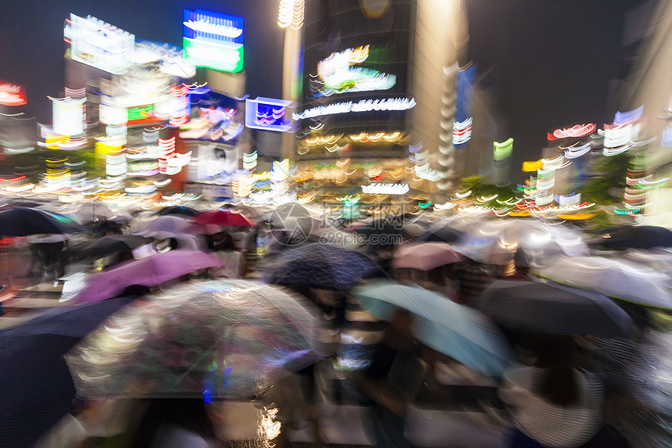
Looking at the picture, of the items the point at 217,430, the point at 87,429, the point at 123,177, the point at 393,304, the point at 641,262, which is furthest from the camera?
the point at 123,177

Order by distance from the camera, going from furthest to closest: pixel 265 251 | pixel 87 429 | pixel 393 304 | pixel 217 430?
pixel 265 251 → pixel 393 304 → pixel 217 430 → pixel 87 429

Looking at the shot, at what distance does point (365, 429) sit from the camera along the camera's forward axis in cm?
353

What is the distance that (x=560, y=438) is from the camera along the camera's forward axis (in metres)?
2.12

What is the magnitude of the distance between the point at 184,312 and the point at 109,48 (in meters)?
57.9

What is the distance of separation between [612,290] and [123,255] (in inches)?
190

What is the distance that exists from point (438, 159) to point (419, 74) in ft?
63.1

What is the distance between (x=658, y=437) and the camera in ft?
6.86

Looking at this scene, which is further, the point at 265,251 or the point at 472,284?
the point at 265,251

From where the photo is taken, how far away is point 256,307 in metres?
2.20

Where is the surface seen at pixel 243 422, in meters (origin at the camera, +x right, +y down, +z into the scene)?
(-0.64, 1.38, 2.76)

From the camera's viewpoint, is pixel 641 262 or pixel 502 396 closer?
pixel 502 396

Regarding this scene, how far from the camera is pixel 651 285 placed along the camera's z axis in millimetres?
3072

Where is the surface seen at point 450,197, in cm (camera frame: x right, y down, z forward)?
(1986, -461, 6869)

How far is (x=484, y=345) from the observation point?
207 cm

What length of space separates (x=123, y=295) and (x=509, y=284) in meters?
2.89

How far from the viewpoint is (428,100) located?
5794 centimetres

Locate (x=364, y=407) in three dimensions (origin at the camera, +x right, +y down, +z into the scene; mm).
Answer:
(269, 1730, 3730)

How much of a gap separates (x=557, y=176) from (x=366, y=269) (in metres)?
48.8

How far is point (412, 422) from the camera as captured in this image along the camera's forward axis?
2.63 m

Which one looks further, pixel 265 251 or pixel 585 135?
pixel 585 135

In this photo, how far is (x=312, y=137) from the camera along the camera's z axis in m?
57.3

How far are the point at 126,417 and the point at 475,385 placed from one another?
3838 millimetres
